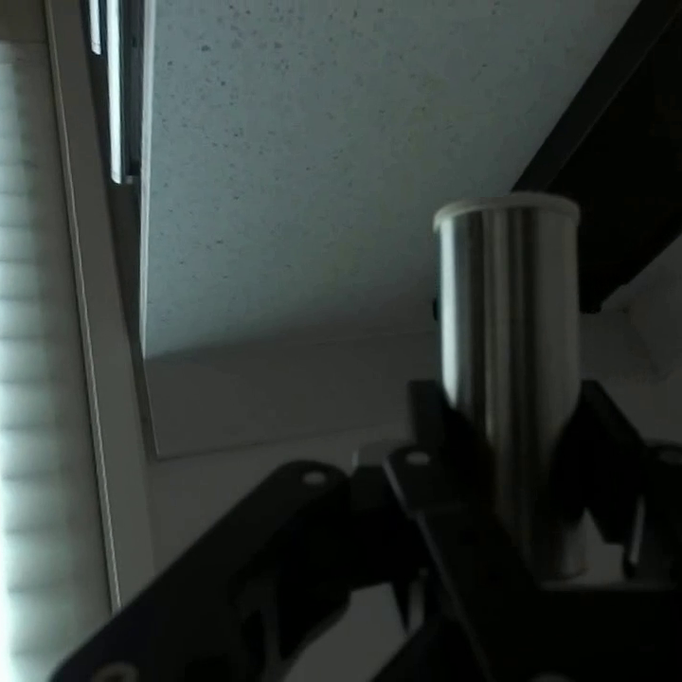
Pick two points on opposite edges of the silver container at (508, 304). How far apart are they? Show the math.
Actual size ≈ 2.9 cm
Opposite edges: (441, 387), (581, 385)
Size in the image = √((581 - 441)² + (387 - 385)²) = 140 px
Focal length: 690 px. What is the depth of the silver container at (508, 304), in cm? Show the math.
Distance from the camera = focal length · actual size / size in the image = 690 · 2.9 / 140 = 14.3 cm
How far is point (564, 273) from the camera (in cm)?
14.4
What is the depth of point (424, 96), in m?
0.485
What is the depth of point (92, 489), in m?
0.720
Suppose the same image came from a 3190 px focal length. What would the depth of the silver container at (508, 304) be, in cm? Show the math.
Distance from the camera = focal length · actual size / size in the image = 3190 · 2.9 / 140 = 66.1 cm
